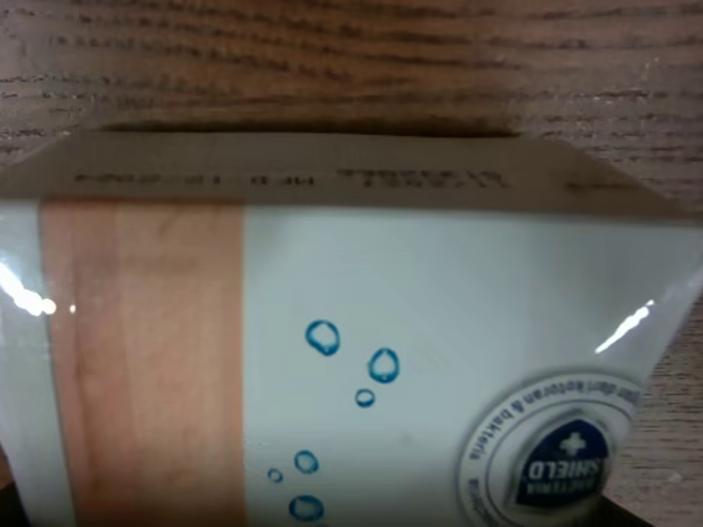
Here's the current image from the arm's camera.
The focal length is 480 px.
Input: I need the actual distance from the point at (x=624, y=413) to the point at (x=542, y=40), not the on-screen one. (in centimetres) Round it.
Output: 6cm
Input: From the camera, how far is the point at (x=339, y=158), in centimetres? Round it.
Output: It's 7cm away.
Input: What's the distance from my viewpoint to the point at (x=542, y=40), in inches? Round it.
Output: I'd estimate 3in.
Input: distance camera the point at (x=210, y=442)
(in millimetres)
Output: Roughly 54mm from the viewpoint.
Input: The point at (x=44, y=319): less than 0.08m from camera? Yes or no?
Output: Yes
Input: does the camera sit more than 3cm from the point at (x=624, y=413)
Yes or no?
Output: Yes
